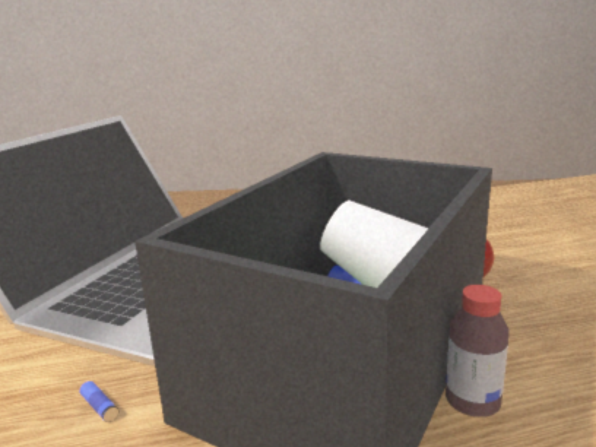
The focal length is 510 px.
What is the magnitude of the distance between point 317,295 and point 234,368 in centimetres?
10.5

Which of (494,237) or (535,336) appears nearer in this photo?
(535,336)

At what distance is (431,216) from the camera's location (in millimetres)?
570

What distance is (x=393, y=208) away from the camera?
23.24 inches

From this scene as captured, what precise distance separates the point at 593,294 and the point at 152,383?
51.1 cm

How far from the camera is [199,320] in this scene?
14.94 inches

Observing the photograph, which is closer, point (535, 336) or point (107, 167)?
point (535, 336)

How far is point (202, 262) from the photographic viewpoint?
357mm

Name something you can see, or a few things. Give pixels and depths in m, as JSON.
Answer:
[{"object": "laptop", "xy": [57, 231], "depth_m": 0.680}, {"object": "battery", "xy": [100, 400], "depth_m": 0.458}, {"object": "bottle", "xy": [476, 354], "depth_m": 0.416}, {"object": "cup", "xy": [368, 241], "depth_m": 0.499}]

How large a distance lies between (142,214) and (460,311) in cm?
54.1

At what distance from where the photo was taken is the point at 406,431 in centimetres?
37.1

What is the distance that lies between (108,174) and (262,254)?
376mm

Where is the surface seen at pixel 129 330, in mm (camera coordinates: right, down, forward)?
(-183, 116, 565)

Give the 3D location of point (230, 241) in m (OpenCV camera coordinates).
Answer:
(-0.062, 0.017, 0.472)

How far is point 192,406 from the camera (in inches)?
16.53

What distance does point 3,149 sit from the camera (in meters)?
0.66

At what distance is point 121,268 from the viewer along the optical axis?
0.71m
